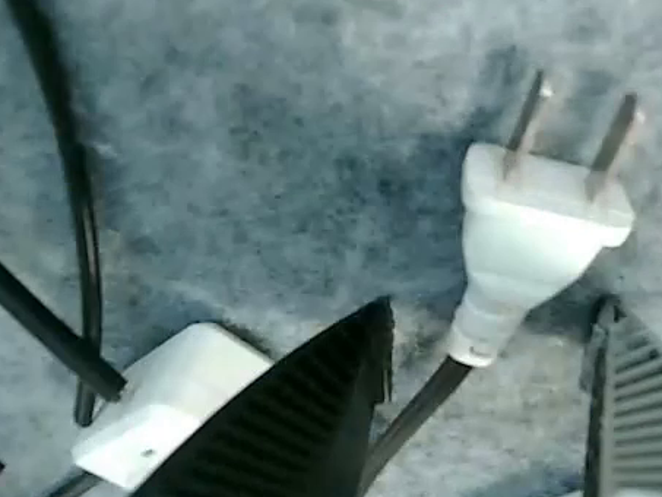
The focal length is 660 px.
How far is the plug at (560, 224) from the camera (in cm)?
10.3
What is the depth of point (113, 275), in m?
0.13
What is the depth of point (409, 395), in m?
0.15
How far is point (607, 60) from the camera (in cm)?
10.4
